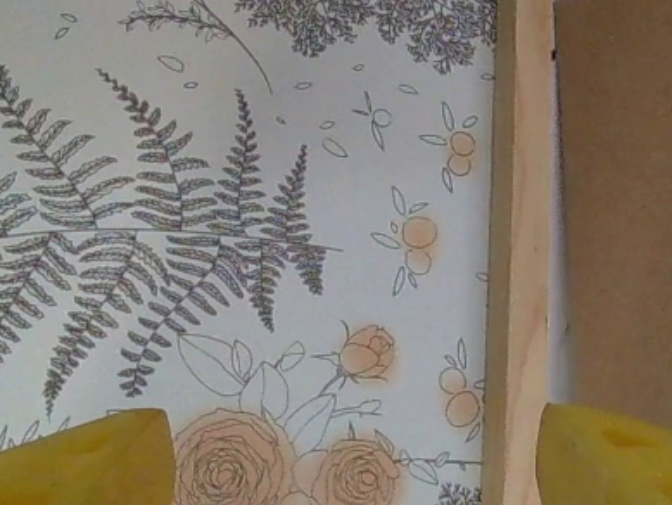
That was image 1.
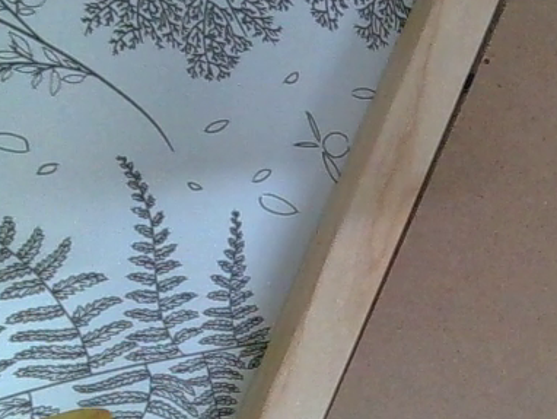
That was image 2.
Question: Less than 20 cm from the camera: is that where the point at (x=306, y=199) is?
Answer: Yes.

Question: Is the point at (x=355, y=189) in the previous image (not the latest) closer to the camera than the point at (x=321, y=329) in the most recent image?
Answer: No.

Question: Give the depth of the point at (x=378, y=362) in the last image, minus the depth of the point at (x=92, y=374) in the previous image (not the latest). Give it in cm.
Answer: -6.0 cm.

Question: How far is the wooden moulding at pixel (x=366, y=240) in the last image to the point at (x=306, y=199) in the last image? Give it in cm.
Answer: 2.1 cm.

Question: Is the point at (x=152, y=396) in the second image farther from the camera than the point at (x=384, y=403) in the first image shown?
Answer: No.

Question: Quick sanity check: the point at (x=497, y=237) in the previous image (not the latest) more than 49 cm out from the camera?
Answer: No.

